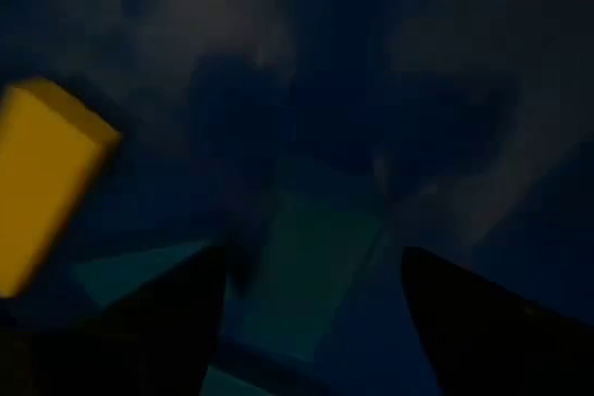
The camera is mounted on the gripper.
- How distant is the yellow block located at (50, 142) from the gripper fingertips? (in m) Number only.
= 0.093
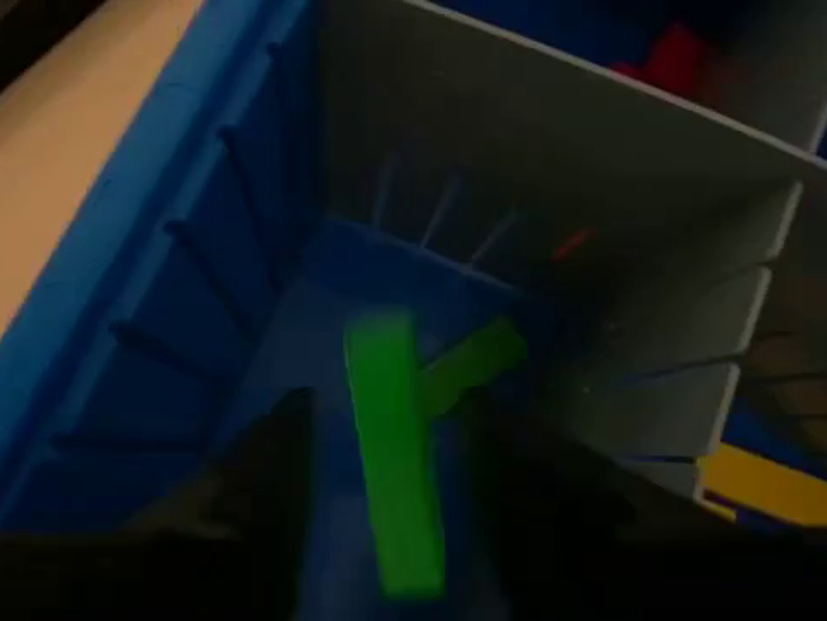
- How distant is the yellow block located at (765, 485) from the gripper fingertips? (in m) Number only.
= 0.314
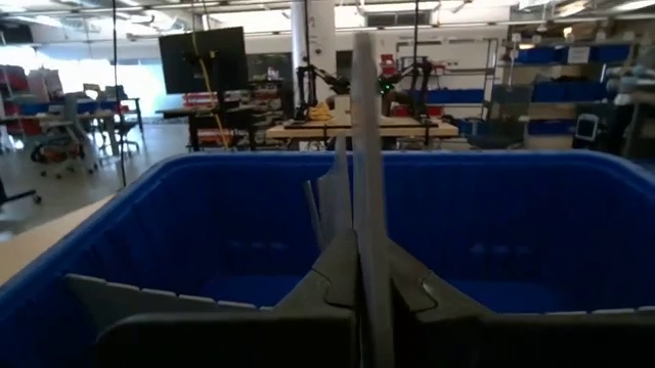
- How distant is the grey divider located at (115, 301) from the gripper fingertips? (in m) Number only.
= 0.247
